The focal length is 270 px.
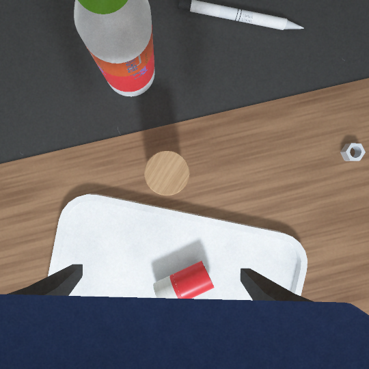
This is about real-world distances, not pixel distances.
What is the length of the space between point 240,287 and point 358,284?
0.389 ft

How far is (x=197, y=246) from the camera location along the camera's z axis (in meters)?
0.26

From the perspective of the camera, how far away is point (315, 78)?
271 millimetres

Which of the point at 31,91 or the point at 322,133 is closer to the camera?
the point at 31,91

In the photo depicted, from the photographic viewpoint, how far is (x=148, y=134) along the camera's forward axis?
0.846ft

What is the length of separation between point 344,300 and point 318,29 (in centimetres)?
26.4

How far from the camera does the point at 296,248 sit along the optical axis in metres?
0.27

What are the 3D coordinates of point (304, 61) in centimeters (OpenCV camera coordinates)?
(11.4, -11.7, 26.9)

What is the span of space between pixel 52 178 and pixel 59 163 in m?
0.02

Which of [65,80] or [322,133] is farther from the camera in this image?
[322,133]

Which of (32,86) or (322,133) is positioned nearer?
(32,86)

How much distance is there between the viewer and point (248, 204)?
269mm

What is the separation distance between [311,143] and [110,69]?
19.6cm

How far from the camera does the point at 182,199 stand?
0.26 m

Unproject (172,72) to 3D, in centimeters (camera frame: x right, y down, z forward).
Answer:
(-1.2, -10.6, 25.9)

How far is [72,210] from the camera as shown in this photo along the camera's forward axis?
0.827 feet

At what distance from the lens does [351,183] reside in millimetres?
277
